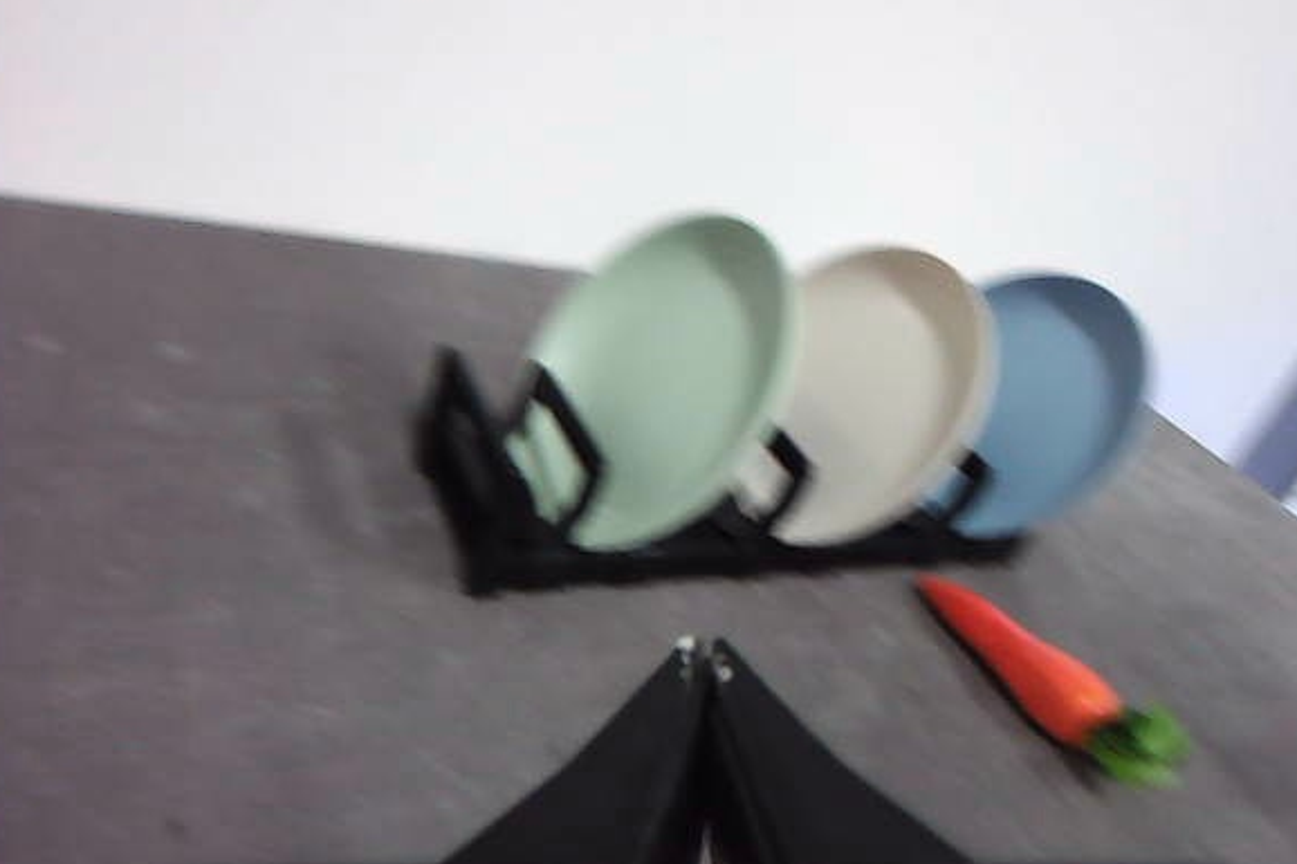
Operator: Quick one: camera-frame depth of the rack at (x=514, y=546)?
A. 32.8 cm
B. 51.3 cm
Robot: B
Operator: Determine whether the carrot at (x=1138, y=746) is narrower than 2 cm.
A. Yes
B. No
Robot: B
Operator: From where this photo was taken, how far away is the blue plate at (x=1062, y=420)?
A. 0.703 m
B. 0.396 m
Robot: A
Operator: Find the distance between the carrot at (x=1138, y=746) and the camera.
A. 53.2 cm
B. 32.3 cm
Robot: A
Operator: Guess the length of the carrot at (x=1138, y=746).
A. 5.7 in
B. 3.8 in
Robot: A
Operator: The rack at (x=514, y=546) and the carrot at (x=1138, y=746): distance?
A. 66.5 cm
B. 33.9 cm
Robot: B
